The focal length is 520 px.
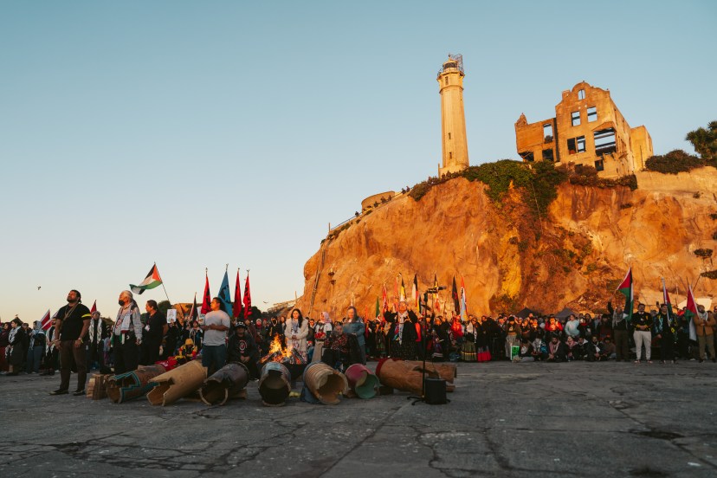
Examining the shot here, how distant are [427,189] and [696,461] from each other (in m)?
42.7

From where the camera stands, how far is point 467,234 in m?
42.2

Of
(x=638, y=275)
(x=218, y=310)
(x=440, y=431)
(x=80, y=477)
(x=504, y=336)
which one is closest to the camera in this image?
(x=80, y=477)

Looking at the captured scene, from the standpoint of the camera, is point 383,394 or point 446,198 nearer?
point 383,394

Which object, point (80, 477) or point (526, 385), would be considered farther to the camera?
point (526, 385)

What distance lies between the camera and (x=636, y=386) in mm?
10125

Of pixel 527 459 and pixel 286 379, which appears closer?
pixel 527 459

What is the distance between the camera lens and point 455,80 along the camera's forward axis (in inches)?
2302

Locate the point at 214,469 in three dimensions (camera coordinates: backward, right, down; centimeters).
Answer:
(-443, -122, 196)

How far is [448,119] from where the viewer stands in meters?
56.9

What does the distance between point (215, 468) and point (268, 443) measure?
1059 millimetres

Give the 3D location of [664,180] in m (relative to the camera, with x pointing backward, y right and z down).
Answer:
(-44.44, 26.08, -4.98)

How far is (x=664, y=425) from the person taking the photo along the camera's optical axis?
19.9ft

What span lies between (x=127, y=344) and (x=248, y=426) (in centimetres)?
531

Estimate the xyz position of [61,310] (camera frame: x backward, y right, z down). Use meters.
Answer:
(-10.90, -6.20, 1.49)

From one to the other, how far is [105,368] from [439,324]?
14.0m

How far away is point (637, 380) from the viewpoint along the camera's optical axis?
11273mm

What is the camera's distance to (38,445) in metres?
5.46

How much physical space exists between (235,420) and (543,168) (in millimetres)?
41369

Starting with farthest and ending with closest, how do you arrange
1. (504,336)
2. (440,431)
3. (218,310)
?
(504,336) → (218,310) → (440,431)

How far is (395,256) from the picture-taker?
46.1 metres

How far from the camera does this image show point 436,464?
4484 millimetres

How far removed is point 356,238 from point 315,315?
8185 millimetres
